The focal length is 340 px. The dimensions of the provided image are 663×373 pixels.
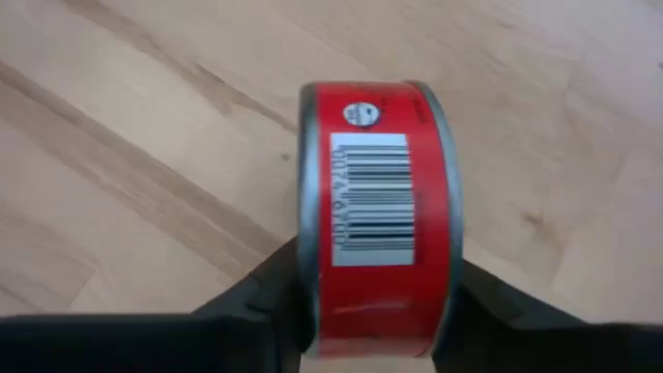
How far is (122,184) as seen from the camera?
146mm

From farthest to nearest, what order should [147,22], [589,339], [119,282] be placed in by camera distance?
[147,22]
[119,282]
[589,339]

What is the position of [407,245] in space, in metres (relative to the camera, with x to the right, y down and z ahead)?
(0.016, 0.012, 0.071)

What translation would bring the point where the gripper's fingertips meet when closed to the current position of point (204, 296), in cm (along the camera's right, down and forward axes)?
(-6.5, 2.8, 3.3)

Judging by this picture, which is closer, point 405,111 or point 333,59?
point 405,111

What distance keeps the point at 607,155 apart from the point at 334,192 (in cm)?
18.7

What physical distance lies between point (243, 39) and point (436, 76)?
0.332 feet

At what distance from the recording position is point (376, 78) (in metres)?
0.172

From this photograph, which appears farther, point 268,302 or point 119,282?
point 119,282

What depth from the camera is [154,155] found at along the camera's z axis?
150 millimetres

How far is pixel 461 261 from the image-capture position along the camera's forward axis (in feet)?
0.241

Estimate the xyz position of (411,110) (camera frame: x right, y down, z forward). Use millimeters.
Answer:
(19, -19, 81)

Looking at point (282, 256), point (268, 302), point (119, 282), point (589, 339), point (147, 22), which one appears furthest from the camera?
point (147, 22)

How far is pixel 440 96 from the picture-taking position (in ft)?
0.575

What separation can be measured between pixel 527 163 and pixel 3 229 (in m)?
0.242

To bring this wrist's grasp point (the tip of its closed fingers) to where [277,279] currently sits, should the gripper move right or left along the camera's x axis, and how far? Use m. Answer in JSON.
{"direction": "left", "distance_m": 0.023}

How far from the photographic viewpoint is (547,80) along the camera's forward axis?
0.186 m

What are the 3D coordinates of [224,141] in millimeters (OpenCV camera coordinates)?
(-51, -22, 156)

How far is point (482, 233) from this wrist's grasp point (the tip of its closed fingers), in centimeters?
8.3

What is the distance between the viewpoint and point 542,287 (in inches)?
6.40

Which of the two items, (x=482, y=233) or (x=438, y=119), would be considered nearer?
(x=438, y=119)

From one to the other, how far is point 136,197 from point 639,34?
0.293 m

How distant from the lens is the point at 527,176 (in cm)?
17.3

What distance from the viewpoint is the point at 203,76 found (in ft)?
0.526

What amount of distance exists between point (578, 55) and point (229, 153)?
20.3 cm

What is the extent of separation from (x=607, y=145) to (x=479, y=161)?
7.8cm

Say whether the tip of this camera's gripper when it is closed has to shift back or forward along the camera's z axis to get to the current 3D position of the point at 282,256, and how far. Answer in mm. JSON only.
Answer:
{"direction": "back", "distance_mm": 24}
